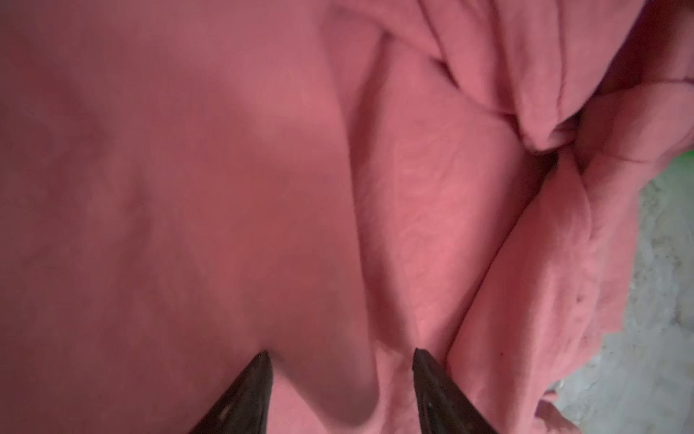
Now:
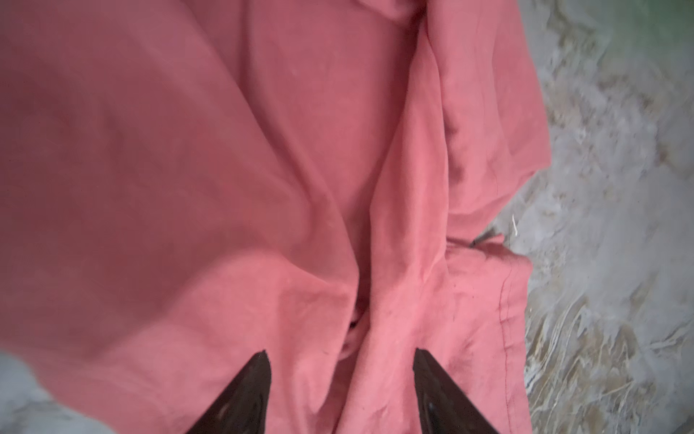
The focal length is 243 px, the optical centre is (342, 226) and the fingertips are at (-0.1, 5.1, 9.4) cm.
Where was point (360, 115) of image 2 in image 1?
[461, 239]
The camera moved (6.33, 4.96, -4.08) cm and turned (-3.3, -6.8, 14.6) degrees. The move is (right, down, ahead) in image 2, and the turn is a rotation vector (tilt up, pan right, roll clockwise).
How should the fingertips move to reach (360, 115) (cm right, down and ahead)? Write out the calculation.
In image 1: (461, 239)
Lens distortion: small
Corrected for the turn = (461, 239) rotated by (3.3, 6.8, -14.6) degrees = (497, 189)
Disparity in x = 497 - 360 = 137 px
Pixels from centre = 497 - 342 = 155 px
Depth = (focal length × move right - pixels from centre × move ahead) / disparity = (243 × 6.33 - 155 × (-4.08)) / 137 = (1538.19 - (-632.4)) / 137 = 2170.59 / 137 = 15.8 cm
Right of the camera ≈ 1.2 cm
Down from the camera ≈ -6.7 cm
Offset = (right, down, depth) - fingertips = (1.2, -6.7, 15.8) - (-0.1, 5.1, 9.4) = (1.3, -11.8, 6.4) cm
Would closing now pinch that exact spot? no
